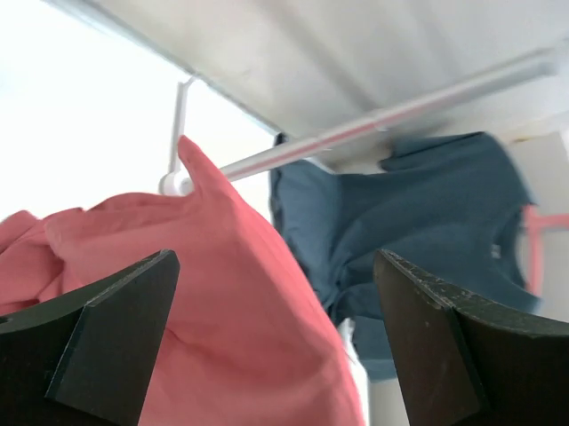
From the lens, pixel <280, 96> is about 0.663 meters away.
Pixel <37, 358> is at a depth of 0.066 meters.
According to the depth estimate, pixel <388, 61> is 0.581 meters from the camera.
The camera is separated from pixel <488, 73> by 0.270 meters.
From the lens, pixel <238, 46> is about 0.543 meters away.
